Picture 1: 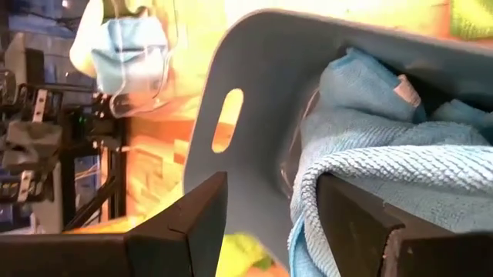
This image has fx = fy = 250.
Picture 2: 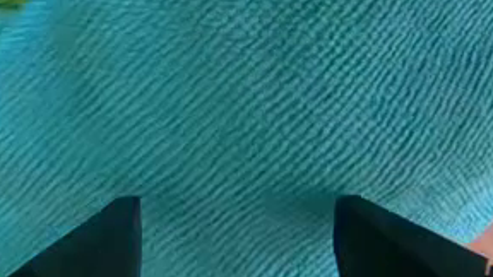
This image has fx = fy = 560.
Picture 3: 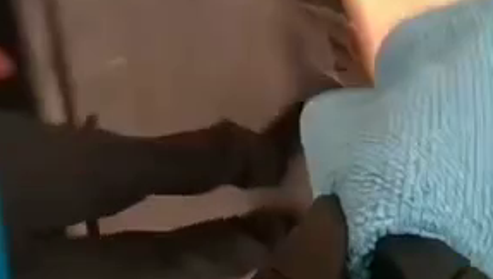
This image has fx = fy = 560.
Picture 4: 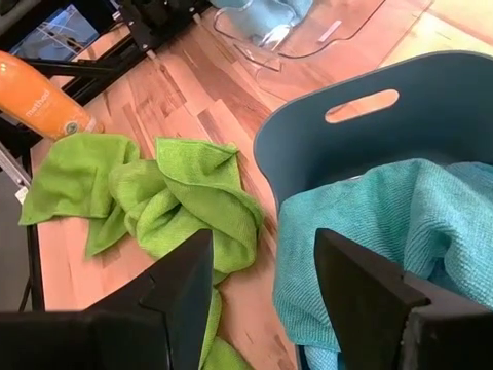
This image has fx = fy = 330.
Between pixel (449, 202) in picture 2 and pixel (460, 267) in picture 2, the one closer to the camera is pixel (460, 267) in picture 2.
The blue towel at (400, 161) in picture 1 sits 9 cm from the camera.
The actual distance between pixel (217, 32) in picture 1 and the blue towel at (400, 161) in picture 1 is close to 34 cm.
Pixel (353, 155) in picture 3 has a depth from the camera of 10 cm.
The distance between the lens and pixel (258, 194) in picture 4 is 39 cm.
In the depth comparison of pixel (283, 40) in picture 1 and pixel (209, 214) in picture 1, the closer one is pixel (209, 214) in picture 1.
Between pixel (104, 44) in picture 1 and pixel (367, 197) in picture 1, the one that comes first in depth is pixel (367, 197) in picture 1.
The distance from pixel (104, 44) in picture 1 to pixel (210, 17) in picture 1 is 17 cm.
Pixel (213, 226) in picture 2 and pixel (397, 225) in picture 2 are 5 cm apart.
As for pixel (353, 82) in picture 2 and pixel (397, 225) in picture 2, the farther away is pixel (353, 82) in picture 2.
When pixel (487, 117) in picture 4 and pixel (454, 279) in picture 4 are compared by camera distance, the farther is pixel (487, 117) in picture 4.
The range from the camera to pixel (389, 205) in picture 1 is 7 cm.
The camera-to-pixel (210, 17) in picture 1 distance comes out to 37 cm.
